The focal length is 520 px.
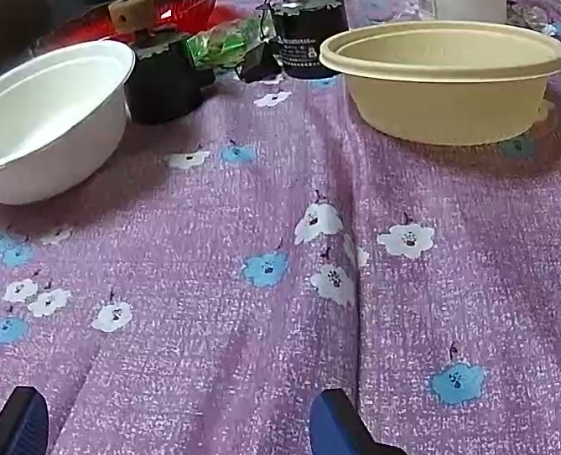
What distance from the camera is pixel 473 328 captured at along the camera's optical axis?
7.12 inches

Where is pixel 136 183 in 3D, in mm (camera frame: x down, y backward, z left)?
(-26, -294, 84)

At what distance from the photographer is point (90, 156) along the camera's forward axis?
27.9 cm

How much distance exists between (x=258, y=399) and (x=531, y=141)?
20.8 centimetres

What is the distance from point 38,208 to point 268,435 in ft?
0.710

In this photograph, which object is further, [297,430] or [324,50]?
[324,50]

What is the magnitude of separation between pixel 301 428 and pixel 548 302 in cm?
10.9

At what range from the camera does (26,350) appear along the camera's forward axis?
0.201m

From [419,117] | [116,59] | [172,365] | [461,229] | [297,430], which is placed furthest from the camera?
[116,59]

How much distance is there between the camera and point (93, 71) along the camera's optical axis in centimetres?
32.9

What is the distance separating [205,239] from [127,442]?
110mm

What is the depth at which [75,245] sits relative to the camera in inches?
10.14

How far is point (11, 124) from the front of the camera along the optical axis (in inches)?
13.16

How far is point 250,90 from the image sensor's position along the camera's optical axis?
377 millimetres

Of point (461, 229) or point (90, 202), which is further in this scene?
point (90, 202)

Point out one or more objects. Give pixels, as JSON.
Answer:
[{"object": "white bowl", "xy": [34, 127]}]

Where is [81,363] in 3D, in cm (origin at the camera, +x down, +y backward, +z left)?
(5.5, -19.3, 8.0)

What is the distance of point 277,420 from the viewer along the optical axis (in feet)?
0.530
